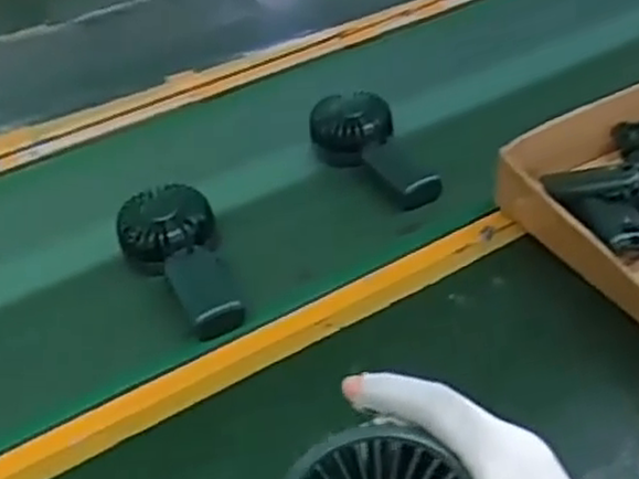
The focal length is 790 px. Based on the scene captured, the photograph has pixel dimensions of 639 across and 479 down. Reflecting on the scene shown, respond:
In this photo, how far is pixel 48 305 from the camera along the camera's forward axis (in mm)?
742

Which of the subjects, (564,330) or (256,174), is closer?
(564,330)

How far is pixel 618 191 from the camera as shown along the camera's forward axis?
65.6cm

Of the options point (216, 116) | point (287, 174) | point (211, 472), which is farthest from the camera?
point (216, 116)

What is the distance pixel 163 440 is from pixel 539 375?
10.61 inches

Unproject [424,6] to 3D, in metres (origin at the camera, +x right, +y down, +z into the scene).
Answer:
(0.143, -0.318, 1.074)

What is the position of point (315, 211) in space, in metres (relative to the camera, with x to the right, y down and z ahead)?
(-0.004, -0.027, 0.750)

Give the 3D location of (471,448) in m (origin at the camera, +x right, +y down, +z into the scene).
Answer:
(0.063, 0.087, 0.328)

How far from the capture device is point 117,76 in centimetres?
112.0

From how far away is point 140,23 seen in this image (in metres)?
1.176

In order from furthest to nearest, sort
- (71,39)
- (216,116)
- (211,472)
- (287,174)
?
(71,39)
(216,116)
(287,174)
(211,472)

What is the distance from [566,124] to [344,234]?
0.221m

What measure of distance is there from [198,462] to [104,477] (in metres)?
0.061

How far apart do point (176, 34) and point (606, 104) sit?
0.686 m

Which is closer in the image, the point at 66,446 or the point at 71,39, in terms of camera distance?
the point at 66,446

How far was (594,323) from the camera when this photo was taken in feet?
1.985

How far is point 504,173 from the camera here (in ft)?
2.211

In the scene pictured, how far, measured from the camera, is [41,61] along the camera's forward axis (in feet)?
3.743

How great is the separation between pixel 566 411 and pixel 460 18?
645 mm

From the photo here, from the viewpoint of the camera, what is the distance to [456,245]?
2.223 ft

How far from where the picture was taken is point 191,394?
1.885 feet

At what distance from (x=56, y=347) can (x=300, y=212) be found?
25.3 cm

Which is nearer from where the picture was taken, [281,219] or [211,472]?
[211,472]
